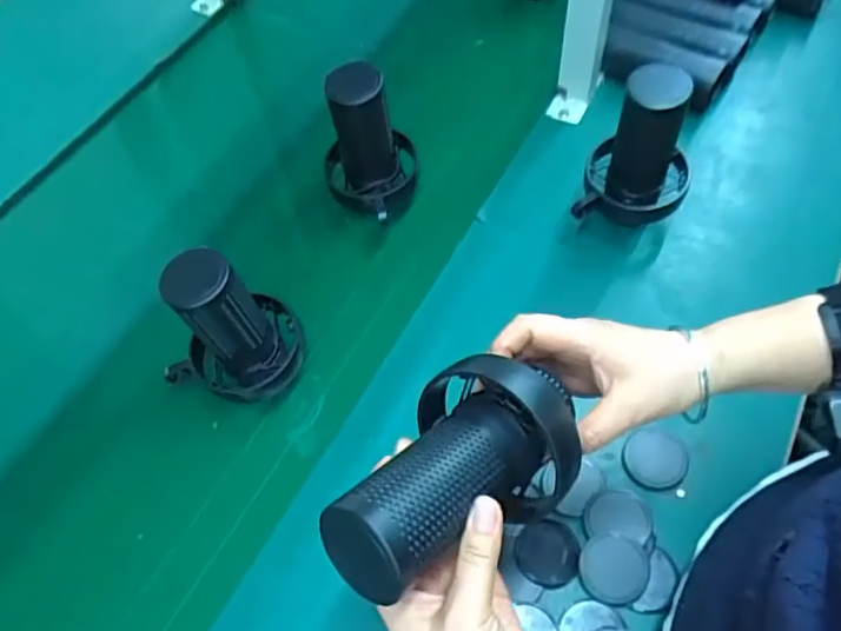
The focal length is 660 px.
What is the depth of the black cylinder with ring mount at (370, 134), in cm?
64.4
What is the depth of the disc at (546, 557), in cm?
51.7
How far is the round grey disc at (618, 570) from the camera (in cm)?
49.9
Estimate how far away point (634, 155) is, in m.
0.573
